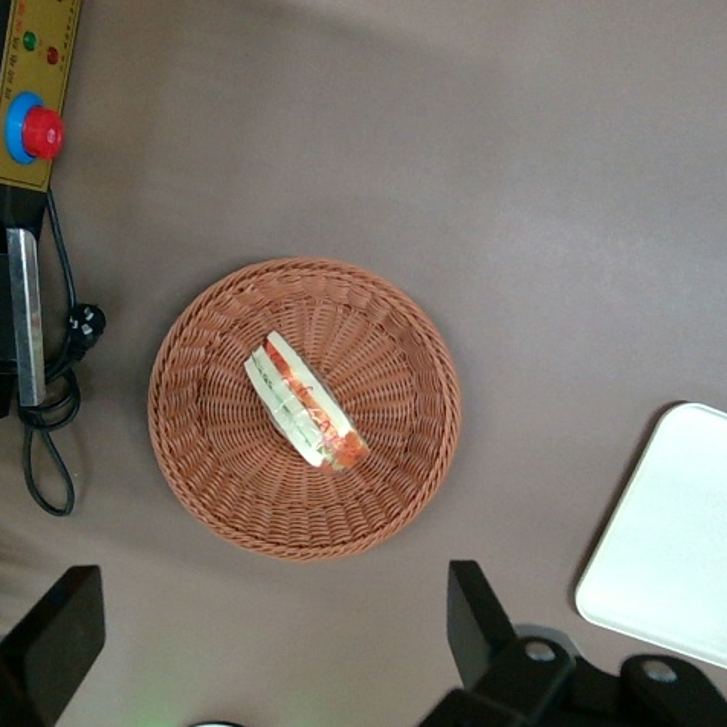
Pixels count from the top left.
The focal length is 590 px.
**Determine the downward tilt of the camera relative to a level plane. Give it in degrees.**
around 80 deg

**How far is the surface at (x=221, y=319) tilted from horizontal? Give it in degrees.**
around 55 deg

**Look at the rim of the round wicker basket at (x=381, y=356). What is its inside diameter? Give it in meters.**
around 0.27 m

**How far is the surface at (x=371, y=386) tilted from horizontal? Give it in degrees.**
around 1 deg

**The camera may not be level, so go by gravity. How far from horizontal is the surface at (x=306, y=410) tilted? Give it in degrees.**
around 45 deg

